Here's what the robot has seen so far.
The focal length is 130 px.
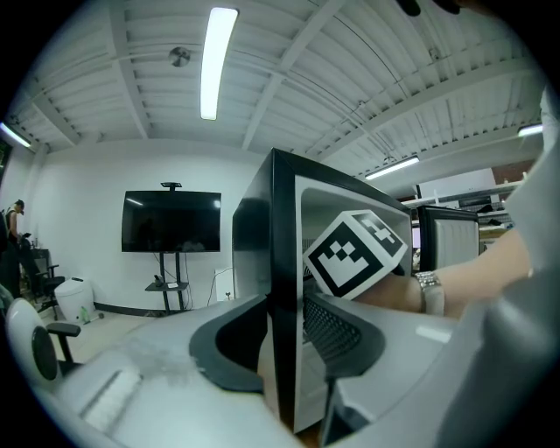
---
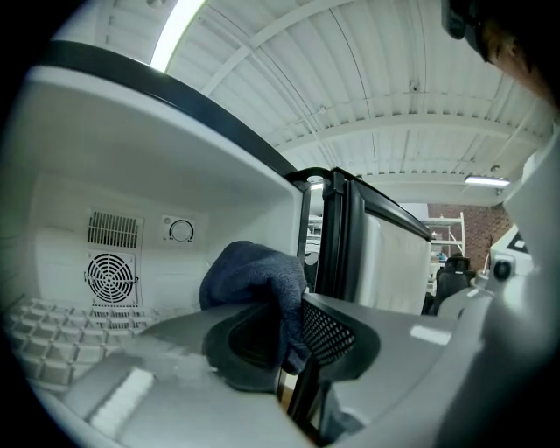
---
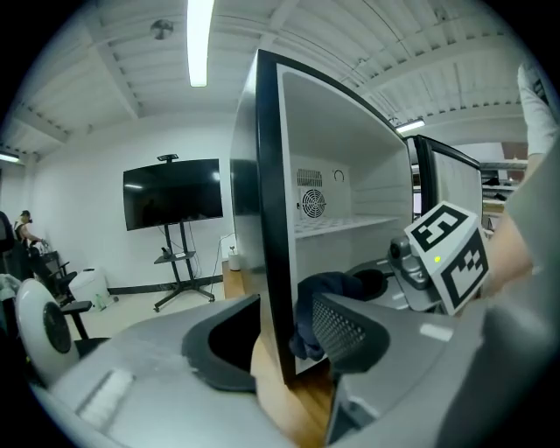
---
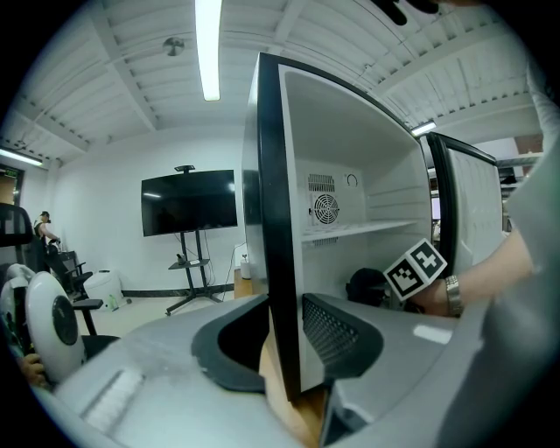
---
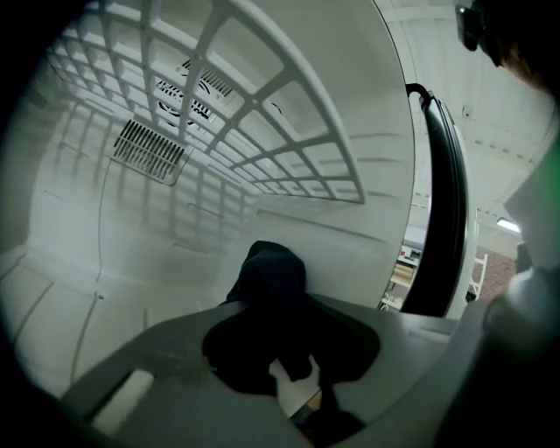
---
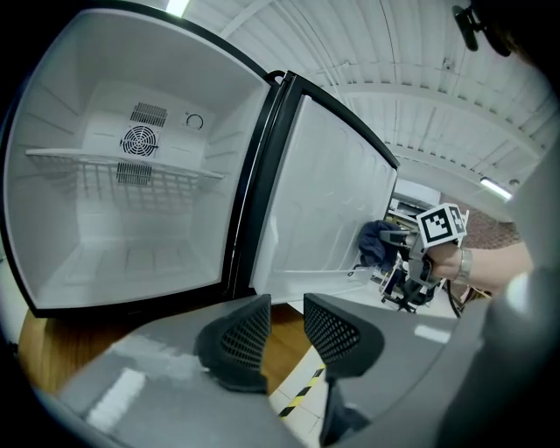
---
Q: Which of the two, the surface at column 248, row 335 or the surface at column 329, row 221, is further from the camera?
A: The surface at column 329, row 221.
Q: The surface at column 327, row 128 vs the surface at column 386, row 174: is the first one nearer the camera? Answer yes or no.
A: Yes
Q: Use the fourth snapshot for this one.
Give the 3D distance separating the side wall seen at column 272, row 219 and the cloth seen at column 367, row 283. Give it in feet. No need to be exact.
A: Looks like 1 foot.
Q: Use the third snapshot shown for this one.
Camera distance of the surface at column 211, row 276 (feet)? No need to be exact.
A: The camera is 6 feet from the surface at column 211, row 276.
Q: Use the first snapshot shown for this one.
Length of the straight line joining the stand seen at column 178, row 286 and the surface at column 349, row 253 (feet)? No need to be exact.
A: About 6 feet apart.
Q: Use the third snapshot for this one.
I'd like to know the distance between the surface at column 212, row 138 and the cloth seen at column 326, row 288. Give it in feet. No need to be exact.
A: I'd say 8 feet.
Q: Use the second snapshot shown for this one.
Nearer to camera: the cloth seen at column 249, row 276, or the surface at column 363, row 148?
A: Should be the cloth seen at column 249, row 276.
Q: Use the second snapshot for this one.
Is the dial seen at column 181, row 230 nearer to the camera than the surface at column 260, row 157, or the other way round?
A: The surface at column 260, row 157 is nearer.
